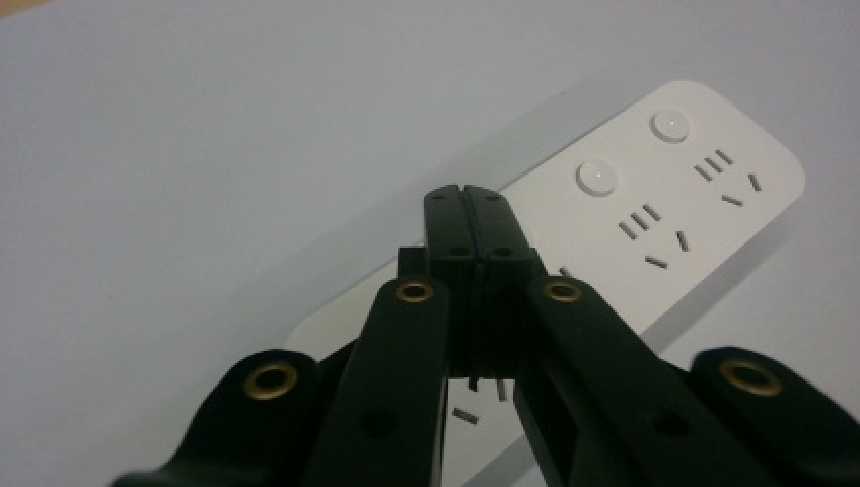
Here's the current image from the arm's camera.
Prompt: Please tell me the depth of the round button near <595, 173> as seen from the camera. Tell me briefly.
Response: About 0.165 meters from the camera.

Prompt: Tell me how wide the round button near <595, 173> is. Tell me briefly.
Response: Maybe 0.015 meters.

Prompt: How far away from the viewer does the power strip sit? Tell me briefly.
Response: That's 0.161 meters.

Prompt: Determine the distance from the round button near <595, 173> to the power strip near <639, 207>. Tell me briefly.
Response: roughly 0.020 meters

